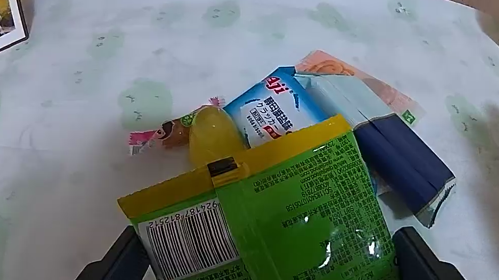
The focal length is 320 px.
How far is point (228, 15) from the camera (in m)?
0.333
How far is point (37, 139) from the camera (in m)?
0.199
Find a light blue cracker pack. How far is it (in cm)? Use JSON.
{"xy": [272, 107], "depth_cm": 17.9}
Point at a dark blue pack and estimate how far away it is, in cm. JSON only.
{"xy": [400, 158], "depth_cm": 16.8}
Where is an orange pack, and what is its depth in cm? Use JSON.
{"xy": [392, 96], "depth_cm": 23.3}
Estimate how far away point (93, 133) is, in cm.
20.7
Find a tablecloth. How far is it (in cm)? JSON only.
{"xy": [68, 82], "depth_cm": 24.6}
